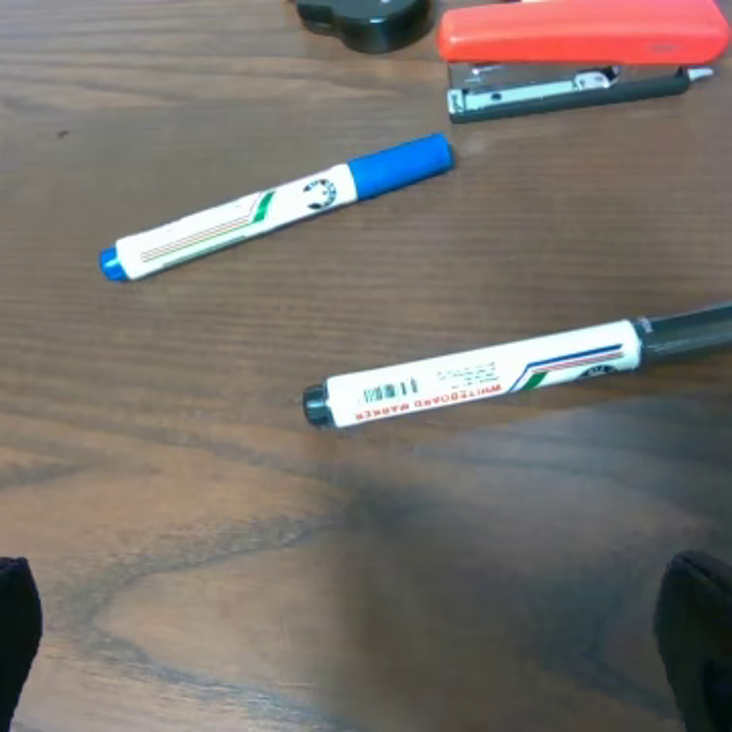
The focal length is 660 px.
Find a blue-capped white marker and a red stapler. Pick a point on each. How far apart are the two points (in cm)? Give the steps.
Blue-capped white marker: at (383, 171), depth ~ 24.7 cm
Red stapler: at (556, 53), depth ~ 24.1 cm
Offset across the image ~ 7.6 cm
Depth offset = 24.7 - 24.1 = 0.6 cm
Distance = sqrt(offset across the image**2 + depth offset**2) = sqrt(7.6**2 + 0.6**2) = 7.6 cm
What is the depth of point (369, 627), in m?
0.180
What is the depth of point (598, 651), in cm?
16.7
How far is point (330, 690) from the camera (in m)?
0.173
